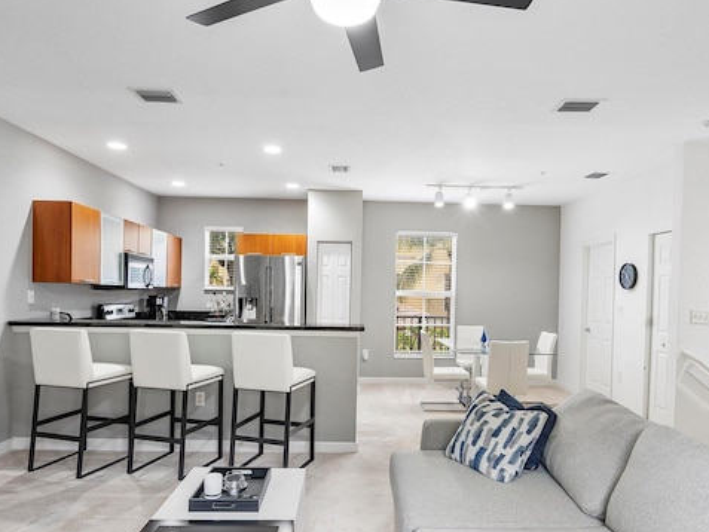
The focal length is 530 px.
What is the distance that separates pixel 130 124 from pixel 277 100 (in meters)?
1.34

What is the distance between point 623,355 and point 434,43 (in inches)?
174

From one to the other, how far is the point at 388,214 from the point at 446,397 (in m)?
2.69

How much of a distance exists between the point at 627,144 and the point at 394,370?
14.0ft

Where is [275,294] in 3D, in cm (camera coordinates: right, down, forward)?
(-98, 37, 655)

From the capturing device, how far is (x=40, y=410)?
4098 mm

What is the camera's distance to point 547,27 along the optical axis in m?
2.54

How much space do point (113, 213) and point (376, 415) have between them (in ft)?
12.1

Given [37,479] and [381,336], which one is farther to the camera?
[381,336]

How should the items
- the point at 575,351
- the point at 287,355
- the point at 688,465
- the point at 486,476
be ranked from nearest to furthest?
the point at 688,465 → the point at 486,476 → the point at 287,355 → the point at 575,351

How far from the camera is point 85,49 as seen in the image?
288cm

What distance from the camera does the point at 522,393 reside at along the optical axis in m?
4.99

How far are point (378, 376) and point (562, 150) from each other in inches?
160

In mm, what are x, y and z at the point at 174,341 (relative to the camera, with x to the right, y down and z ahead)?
(-1211, 510, 3544)

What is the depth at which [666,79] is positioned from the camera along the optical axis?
3.09m

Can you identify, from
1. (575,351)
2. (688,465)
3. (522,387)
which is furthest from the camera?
(575,351)

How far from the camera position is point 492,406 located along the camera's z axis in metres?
2.64

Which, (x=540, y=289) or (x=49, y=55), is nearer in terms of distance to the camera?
(x=49, y=55)

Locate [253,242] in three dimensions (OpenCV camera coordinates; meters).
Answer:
(-1.33, -0.29, 7.01)

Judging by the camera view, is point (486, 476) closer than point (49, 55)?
Yes

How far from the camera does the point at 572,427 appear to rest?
7.71ft

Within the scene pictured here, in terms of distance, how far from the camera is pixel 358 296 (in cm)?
693

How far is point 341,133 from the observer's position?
4308 millimetres
